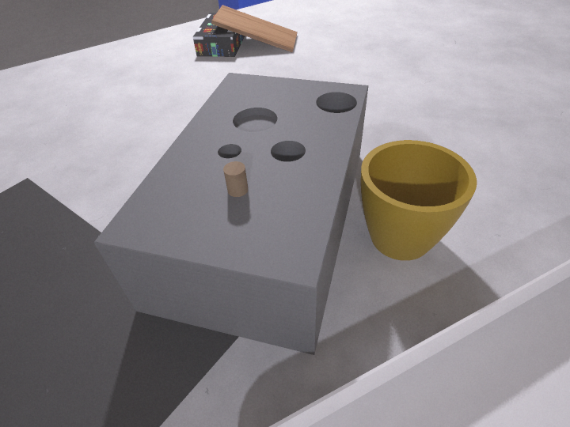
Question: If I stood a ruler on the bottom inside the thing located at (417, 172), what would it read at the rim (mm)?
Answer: 60

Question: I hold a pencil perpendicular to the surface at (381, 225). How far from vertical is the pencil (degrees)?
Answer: 79

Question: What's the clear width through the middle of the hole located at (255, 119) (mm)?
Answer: 33

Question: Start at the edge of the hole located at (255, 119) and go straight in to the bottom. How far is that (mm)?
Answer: 6

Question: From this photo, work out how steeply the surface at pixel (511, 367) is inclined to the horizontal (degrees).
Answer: 0

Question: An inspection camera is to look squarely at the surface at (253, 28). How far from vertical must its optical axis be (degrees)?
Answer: 19

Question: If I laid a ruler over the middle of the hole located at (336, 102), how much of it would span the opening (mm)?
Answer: 31

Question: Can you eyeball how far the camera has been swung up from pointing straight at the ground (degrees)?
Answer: 44

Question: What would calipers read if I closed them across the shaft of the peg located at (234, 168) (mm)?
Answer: 12

